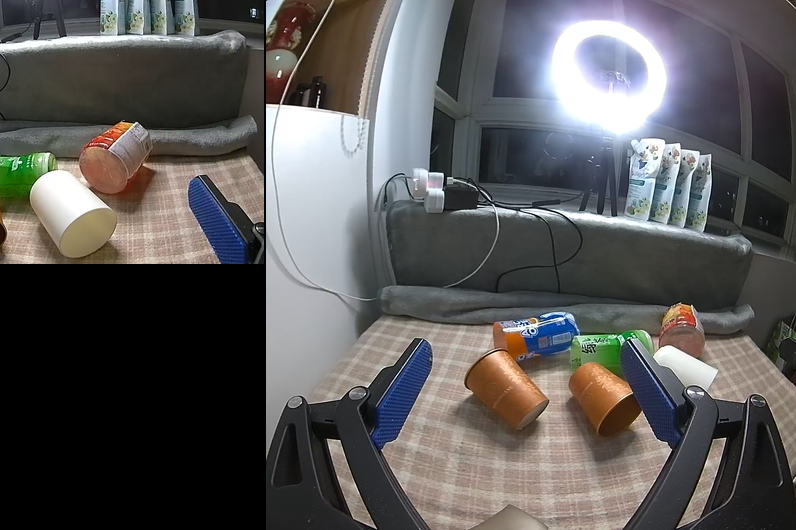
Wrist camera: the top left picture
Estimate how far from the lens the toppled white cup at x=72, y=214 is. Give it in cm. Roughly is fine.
23cm
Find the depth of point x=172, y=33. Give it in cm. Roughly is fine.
57cm
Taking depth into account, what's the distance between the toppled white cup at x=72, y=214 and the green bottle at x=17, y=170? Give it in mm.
127mm
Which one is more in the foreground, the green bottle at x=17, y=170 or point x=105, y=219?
point x=105, y=219
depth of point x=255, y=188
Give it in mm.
349mm
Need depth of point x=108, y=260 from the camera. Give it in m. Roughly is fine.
0.25m
